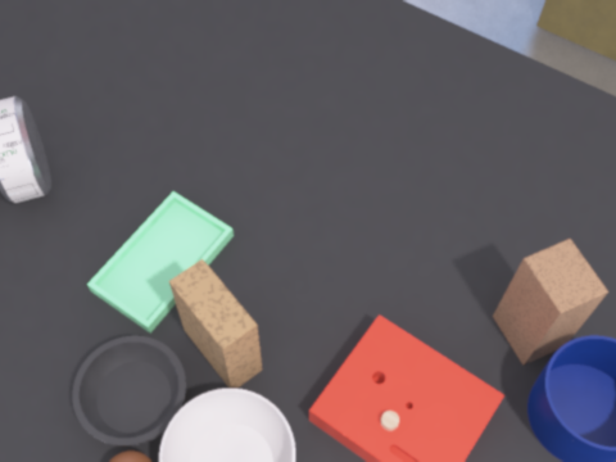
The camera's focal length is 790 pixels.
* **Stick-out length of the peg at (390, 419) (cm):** 0.7
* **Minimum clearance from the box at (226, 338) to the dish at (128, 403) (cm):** 1.9
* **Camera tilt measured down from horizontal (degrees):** 60
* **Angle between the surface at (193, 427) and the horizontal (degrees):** 59
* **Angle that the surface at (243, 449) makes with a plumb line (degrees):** 90
